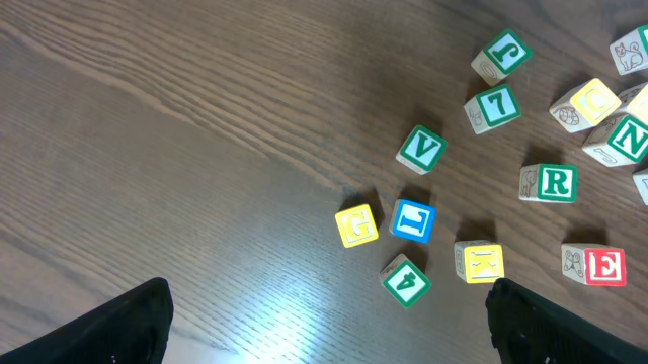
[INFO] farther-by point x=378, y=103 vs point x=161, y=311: 21.7 centimetres
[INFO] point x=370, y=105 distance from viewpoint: 31.0 centimetres
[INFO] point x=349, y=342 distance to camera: 30.1 centimetres
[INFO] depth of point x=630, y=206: 28.4 centimetres
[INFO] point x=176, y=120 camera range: 32.7 centimetres
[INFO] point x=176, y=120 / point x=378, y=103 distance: 19.9 centimetres
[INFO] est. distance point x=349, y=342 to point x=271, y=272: 9.6 centimetres
